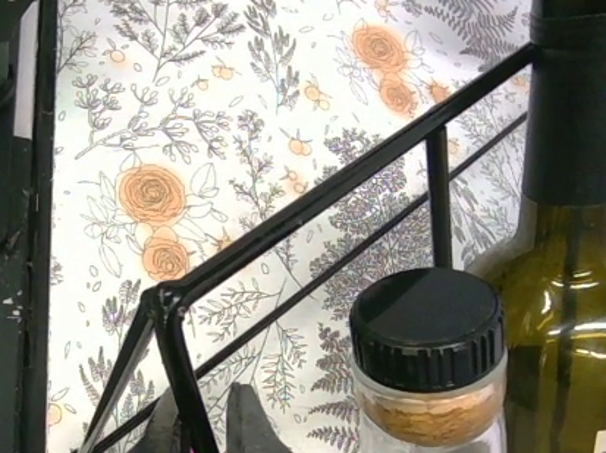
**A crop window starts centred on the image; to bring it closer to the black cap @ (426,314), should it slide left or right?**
right

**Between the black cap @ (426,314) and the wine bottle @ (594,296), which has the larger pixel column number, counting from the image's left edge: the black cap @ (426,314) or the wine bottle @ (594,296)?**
the wine bottle

